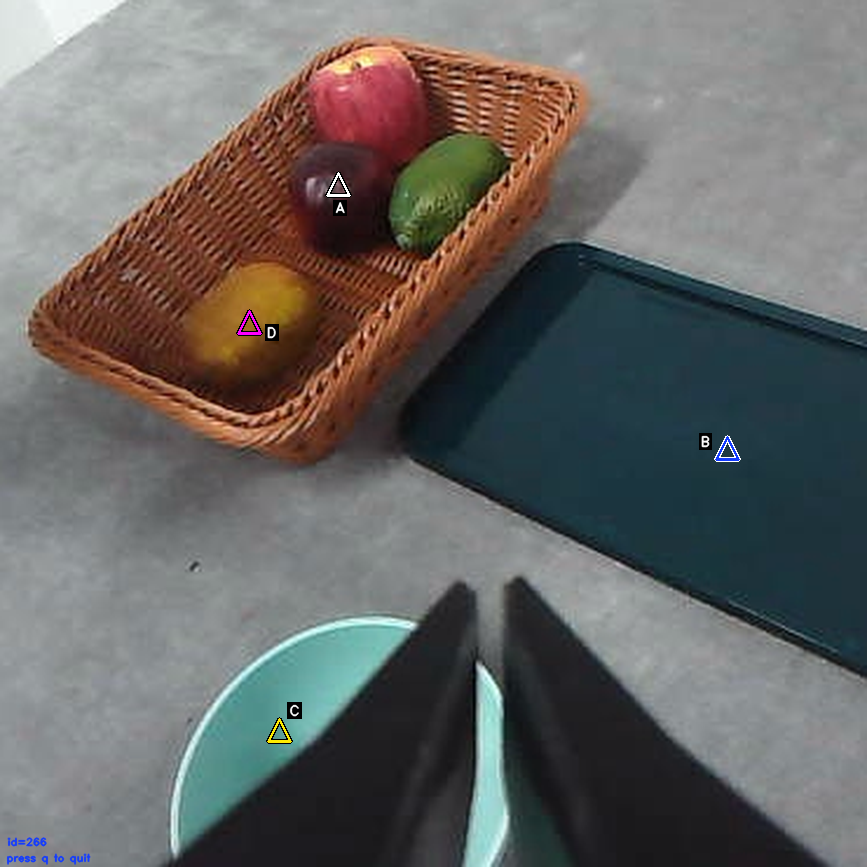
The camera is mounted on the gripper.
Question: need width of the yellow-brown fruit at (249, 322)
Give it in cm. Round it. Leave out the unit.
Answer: 7

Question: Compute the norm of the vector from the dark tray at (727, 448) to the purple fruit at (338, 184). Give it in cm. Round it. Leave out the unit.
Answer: 25

